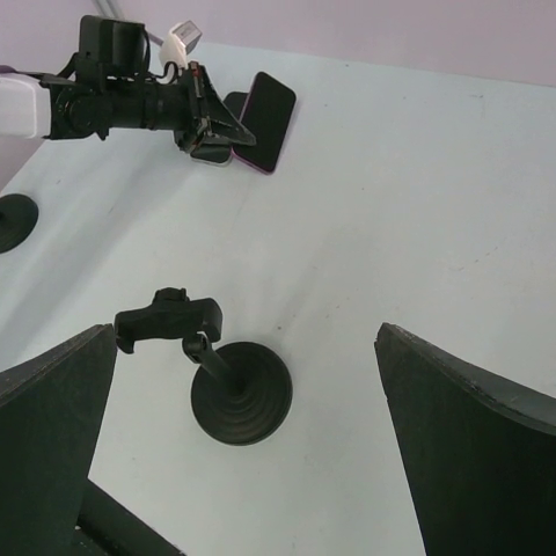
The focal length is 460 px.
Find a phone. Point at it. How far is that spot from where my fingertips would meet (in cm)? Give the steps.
Where the fingertips would meet: pixel (244, 332), depth: about 14.9 cm
Phone: pixel (270, 103), depth: about 66.4 cm
Forward = object depth - fingertip depth = 66.4 - 14.9 = 51.5 cm
Right of the fingertips: about 3.3 cm
Down from the fingertips: about -27.7 cm
Total distance = sqrt(forward^2 + right^2 + down^2) = sqrt(51.5^2 + 3.3^2 + (-27.7)^2) = 58.6 cm
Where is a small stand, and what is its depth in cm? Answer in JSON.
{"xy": [7, 219], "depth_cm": 71.6}
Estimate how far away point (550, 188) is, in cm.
52.0
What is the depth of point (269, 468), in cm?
45.5
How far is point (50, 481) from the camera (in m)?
0.101
